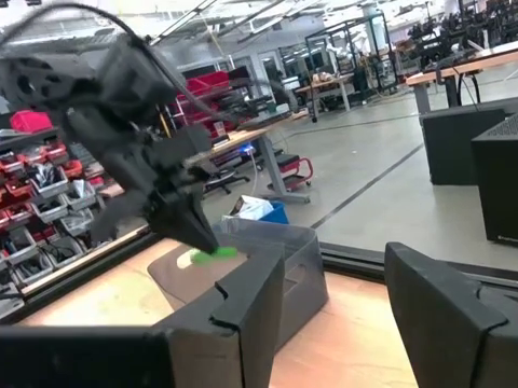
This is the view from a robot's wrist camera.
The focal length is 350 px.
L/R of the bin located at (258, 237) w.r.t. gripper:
left
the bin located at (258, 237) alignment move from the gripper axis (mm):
left by 67 / down by 160
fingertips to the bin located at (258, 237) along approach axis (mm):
323
